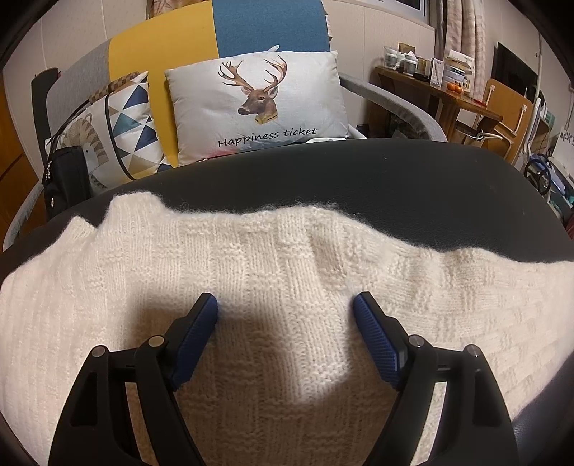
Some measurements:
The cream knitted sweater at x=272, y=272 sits 4.3 in from the camera.
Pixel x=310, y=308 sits 3.9 in from the camera.
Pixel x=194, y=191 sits 7.1 in from the camera.
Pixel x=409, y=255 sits 4.5 in from the camera.
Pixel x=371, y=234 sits 4.7 in from the camera.
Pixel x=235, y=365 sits 3.4 in from the camera.
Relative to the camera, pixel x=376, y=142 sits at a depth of 9.1 in.
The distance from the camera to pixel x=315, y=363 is 3.3 in.
